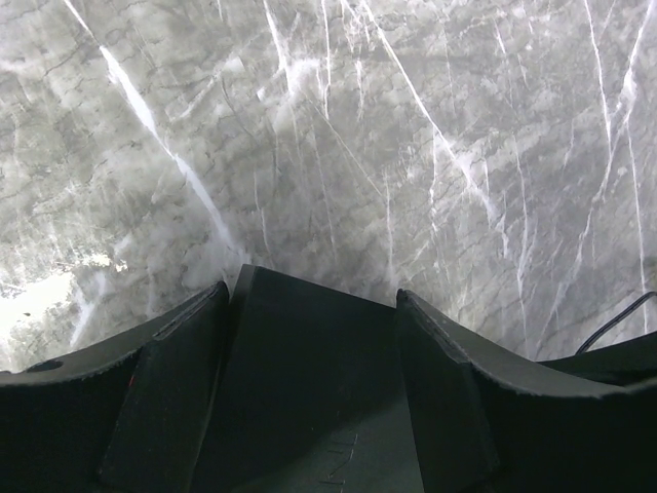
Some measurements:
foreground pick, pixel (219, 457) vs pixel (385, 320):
pixel (219, 457)
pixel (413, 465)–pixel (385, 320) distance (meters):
0.060
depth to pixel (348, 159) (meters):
0.174
